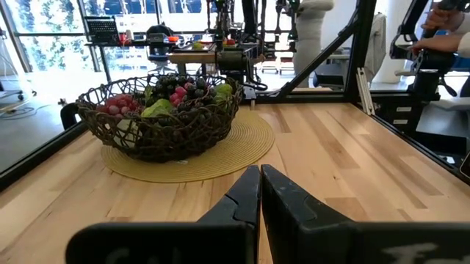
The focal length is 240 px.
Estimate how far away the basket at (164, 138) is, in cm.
40.3
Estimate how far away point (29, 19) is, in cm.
373.4
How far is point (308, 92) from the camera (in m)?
0.807
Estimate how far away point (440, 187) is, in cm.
36.1
